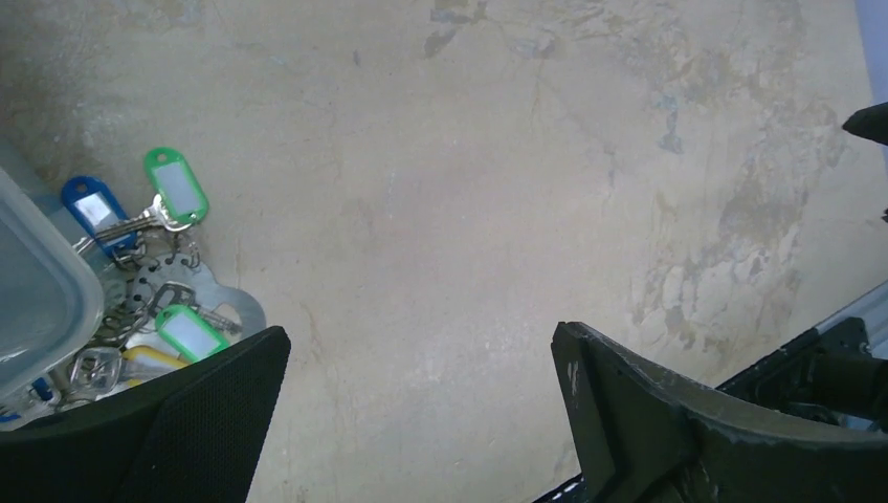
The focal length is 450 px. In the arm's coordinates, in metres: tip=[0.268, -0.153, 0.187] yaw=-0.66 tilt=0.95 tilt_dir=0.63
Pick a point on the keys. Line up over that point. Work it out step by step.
Keys: pixel (176, 189)
Where the gripper would land: (345, 302)
Error right in the image ≈ -0.105 m
Error up in the image ≈ 0.069 m
Image right, in the arm's axes = (cos(yaw), sin(yaw)) = (cos(-0.66), sin(-0.66)) = (0.790, -0.613)
Image up, in the arm's axes = (-sin(yaw), cos(yaw)) = (0.613, 0.790)
Move = error right × image right + error up × image up = -0.105 × (0.790, -0.613) + 0.069 × (0.613, 0.790) = (-0.041, 0.119) m
Goal = tip + move = (0.268, -0.153) + (-0.041, 0.119) = (0.227, -0.034) m
Length of the move = √((-0.041)² + 0.119²) = 0.126 m
Lined up to begin with (within 0.02 m)? 0.126 ≥ 0.02, so no
